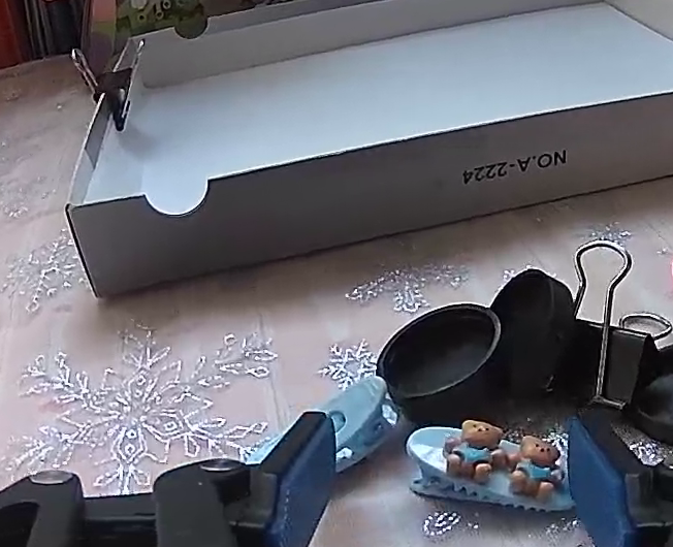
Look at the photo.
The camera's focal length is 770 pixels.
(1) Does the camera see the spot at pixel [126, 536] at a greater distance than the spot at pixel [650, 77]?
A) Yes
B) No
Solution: B
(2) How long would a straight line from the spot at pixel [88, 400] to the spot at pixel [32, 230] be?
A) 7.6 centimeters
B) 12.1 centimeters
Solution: B
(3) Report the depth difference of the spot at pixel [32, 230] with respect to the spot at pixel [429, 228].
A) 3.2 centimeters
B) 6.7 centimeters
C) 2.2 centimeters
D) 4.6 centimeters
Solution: D
